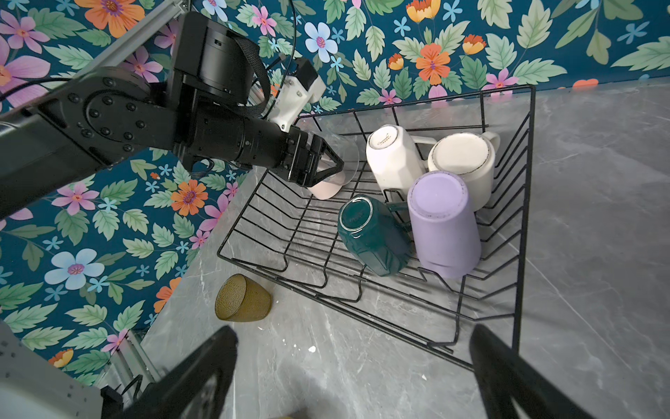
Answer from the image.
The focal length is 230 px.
Would turning the camera to the left make the lilac tumbler drift toward the edge of the frame? Answer: Yes
If the robot shifts sideways to the camera's right, does it go toward or away from the lilac tumbler? Answer: Toward
